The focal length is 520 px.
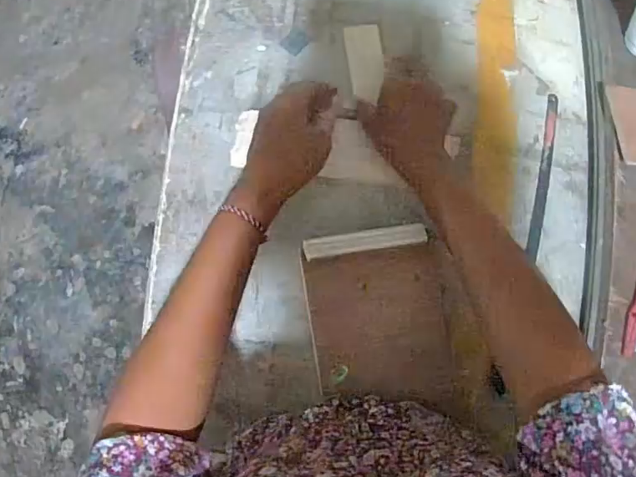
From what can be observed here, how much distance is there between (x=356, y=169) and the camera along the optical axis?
500 millimetres

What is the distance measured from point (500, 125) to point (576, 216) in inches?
4.85

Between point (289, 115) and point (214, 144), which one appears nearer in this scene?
point (289, 115)

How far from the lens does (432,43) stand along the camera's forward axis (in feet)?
1.682

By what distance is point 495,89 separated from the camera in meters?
0.507

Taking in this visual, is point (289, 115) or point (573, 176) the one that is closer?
point (289, 115)

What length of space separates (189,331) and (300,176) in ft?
0.450

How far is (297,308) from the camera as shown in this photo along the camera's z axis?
1.543 feet

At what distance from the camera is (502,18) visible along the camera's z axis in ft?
1.704

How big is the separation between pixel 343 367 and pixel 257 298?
0.103 metres

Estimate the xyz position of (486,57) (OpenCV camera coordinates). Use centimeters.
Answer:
(18.3, -19.9, 51.1)

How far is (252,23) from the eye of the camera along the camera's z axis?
514 millimetres

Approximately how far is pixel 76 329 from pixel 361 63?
1.170 metres

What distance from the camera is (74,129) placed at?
1.374 metres

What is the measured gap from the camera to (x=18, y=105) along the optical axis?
137.3cm

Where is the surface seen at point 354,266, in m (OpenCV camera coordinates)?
(0.034, 0.026, 0.475)

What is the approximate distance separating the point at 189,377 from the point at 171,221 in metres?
0.213

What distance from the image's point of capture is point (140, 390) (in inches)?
12.10

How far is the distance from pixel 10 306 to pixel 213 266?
1294 mm

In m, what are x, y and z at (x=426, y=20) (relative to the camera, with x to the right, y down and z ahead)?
(0.119, -0.239, 0.515)
